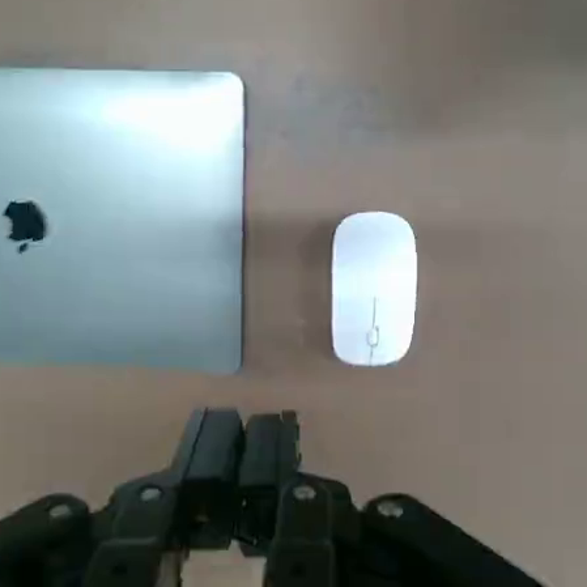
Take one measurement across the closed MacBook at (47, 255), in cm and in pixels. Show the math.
Physical size ≈ 21.2 cm
Edges: (46, 362), (50, 69)
Size in the image = √((50 - 46)² + (362 - 69)²) = 293 px
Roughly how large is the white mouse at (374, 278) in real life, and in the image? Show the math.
Physical size ≈ 11.2 cm
Edges: (374, 212), (374, 366)
Size in the image = 366 - 212 = 154 px
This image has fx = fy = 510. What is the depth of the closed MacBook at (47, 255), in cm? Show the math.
Depth = focal length · physical size / size in the image = 510 · 21.2 / 293 = 36.9 cm
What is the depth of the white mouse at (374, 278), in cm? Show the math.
Depth = focal length · physical size / size in the image = 510 · 11.2 / 154 = 37.1 cm
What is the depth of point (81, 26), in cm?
33.3
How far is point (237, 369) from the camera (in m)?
0.382
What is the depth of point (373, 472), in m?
0.404
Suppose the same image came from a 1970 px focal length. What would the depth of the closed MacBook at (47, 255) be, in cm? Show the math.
Depth = focal length · physical size / size in the image = 1970 · 21.2 / 293 = 142.5 cm
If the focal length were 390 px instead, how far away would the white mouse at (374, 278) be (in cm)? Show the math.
Depth = focal length · physical size / size in the image = 390 · 11.2 / 154 = 28.4 cm
